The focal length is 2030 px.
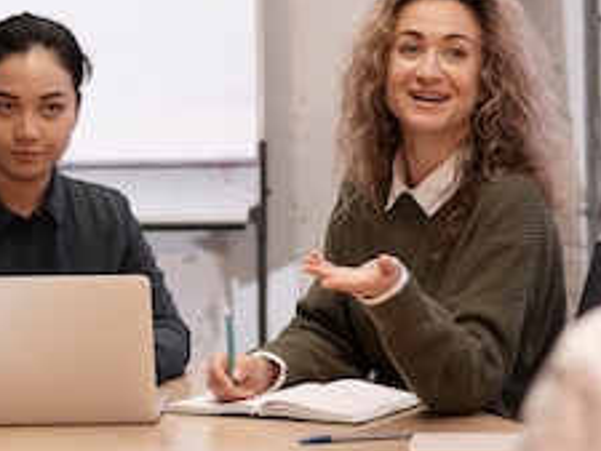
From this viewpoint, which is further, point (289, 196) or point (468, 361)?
point (289, 196)

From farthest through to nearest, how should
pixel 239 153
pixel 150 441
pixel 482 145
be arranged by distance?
pixel 239 153 > pixel 482 145 > pixel 150 441

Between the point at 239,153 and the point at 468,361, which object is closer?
the point at 468,361

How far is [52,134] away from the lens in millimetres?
3367

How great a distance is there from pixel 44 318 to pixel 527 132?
87 cm

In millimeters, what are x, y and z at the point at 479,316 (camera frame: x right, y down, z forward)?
(262, 133, 2984)

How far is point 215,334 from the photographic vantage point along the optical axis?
470 centimetres

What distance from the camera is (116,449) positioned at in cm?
269

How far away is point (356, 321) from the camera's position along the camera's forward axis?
3230 mm

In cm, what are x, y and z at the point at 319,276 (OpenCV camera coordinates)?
(3, 7, 273)

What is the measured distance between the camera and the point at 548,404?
122cm

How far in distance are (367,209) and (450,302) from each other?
325mm

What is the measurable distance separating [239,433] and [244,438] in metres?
0.04

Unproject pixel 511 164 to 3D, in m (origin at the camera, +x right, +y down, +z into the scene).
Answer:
(0.33, -0.10, 3.22)

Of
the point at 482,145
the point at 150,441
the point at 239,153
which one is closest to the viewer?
the point at 150,441

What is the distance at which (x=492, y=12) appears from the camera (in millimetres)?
3341

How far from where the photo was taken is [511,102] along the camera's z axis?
128 inches

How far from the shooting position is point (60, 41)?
3415 mm

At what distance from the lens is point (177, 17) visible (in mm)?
4354

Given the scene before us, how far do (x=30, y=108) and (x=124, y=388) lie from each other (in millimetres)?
672

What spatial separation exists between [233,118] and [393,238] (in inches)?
45.2

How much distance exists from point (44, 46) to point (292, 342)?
0.66 m
